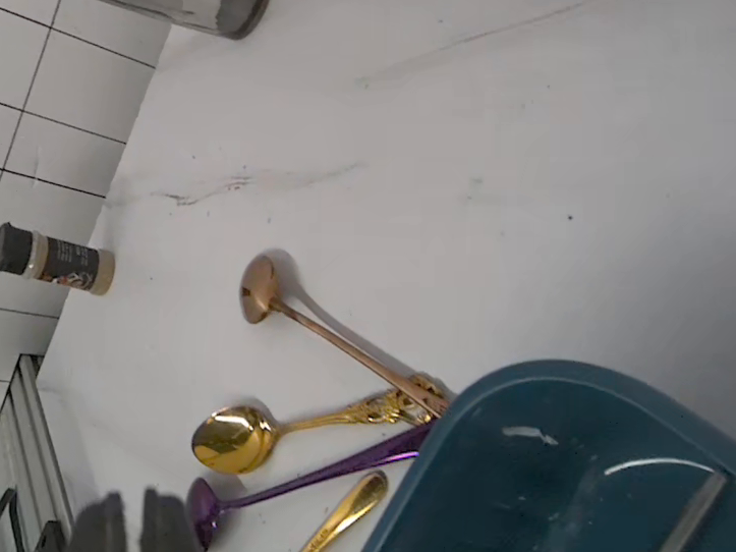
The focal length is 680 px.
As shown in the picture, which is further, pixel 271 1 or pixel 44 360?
pixel 44 360

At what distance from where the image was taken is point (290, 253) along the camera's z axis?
0.421 m

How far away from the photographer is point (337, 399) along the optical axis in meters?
0.374

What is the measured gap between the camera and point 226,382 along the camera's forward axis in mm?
444

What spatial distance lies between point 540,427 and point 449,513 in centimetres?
4.0

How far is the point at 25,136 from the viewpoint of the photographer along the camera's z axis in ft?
1.968

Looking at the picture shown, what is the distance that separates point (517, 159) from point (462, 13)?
0.267 feet

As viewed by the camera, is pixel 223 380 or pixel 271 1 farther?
pixel 271 1

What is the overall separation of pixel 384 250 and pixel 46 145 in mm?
414

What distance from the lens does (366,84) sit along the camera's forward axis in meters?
0.397

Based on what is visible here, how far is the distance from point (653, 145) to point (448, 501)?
138 mm

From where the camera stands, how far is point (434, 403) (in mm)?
332

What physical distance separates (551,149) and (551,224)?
0.029m

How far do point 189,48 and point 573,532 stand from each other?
1.419 feet

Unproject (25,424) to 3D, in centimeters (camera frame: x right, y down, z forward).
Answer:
(-34.5, 14.9, 66.4)

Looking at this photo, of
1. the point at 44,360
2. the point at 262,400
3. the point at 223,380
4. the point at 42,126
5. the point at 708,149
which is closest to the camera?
the point at 708,149

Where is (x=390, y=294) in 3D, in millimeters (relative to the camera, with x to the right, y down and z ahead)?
(7, 7, 362)

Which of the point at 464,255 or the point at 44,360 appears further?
the point at 44,360

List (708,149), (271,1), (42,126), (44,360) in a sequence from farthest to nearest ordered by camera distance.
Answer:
(44,360)
(42,126)
(271,1)
(708,149)

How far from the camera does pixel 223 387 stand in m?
0.444

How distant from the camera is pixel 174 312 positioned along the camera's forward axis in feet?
1.648

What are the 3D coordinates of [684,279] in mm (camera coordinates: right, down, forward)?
(96, -2, 275)

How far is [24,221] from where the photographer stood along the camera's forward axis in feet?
2.090
